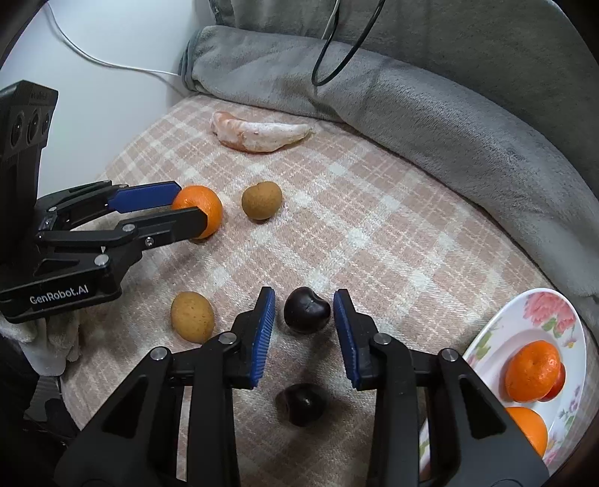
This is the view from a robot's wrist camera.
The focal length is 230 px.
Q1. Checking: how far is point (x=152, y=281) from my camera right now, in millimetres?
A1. I'd estimate 140 millimetres.

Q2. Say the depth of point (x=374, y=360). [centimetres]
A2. 7 centimetres or so.

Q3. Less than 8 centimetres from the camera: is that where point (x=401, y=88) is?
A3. Nope

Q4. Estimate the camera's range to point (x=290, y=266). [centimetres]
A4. About 14 centimetres.

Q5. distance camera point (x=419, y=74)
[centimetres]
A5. Estimated at 13 centimetres.

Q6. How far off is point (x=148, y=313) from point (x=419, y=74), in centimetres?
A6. Roughly 27 centimetres in a straight line.

